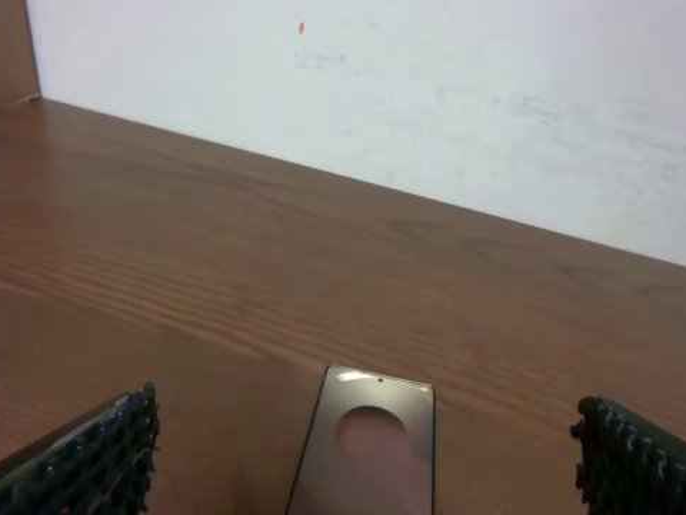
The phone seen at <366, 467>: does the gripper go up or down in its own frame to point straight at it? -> Down.
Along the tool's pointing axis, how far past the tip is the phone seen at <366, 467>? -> Approx. 4.6 in.
